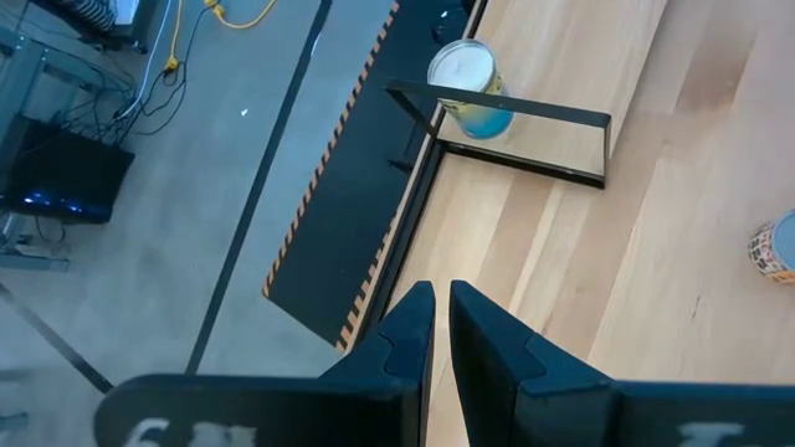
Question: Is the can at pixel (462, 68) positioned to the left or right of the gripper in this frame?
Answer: right

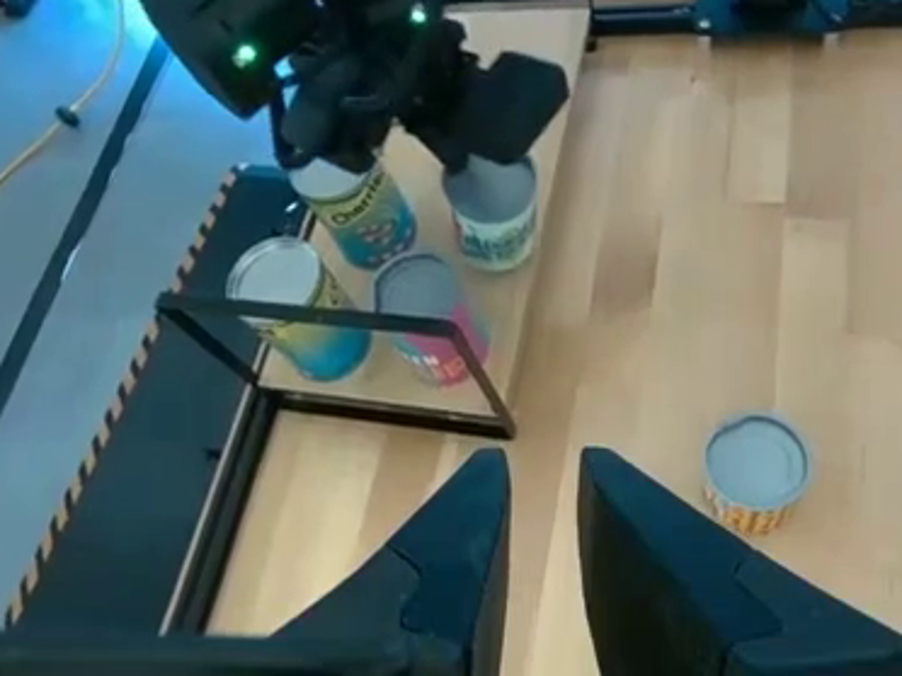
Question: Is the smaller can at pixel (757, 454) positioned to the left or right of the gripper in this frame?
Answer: right

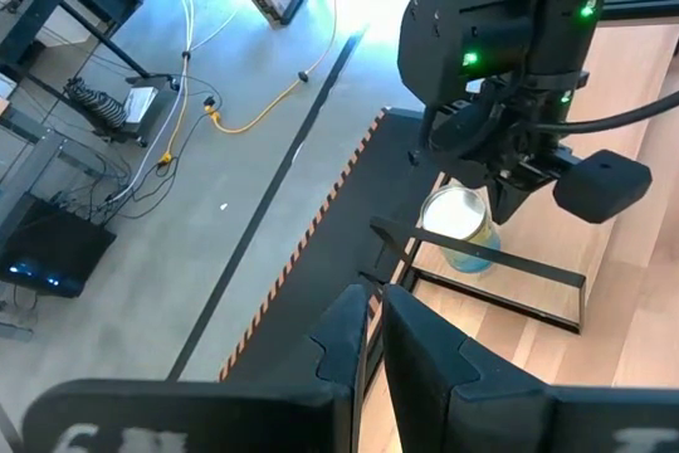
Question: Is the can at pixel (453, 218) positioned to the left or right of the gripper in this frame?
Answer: right

